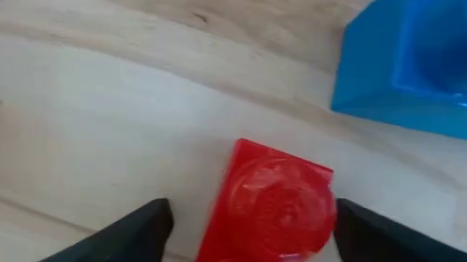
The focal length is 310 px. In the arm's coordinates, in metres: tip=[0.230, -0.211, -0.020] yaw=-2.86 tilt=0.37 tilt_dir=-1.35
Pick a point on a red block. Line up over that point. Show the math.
Red block: pixel (270, 224)
Spot straight below the gripper: (251, 211)
Gap right in the image: about 0.001 m
Gap up in the image: about 0.003 m
Image right, in the arm's axes = (cos(yaw), sin(yaw)) = (cos(-2.86), sin(-2.86)) = (-0.961, -0.278)
Image up, in the arm's axes = (-sin(yaw), cos(yaw)) = (0.278, -0.961)
Move = gap right * image right + gap up * image up = 0.001 * (-0.961, -0.278) + 0.003 * (0.278, -0.961) = (0.000, -0.003) m
Goal = tip + move = (0.230, -0.211) + (0.000, -0.003) = (0.230, -0.214) m
Distance to move = sqrt(0.000^2 + (-0.003)^2) = 0.003 m
Lined up to begin with (within 0.02 m)? 0.003 < 0.02, so yes
